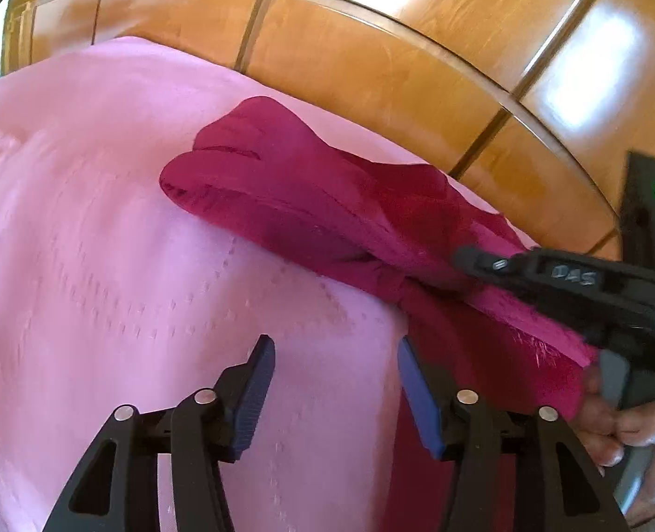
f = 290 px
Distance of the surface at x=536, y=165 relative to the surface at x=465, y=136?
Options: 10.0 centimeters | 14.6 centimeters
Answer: 14.6 centimeters
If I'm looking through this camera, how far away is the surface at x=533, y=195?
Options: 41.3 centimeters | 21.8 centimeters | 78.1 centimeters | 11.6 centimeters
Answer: 41.3 centimeters
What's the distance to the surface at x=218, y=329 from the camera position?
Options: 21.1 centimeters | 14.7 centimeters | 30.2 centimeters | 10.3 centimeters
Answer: 14.7 centimeters
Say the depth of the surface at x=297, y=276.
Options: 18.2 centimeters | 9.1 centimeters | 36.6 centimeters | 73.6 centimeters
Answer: 18.2 centimeters
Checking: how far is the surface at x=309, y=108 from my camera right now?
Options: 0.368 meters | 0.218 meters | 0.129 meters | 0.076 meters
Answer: 0.368 meters
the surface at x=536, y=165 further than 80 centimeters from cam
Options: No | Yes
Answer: No
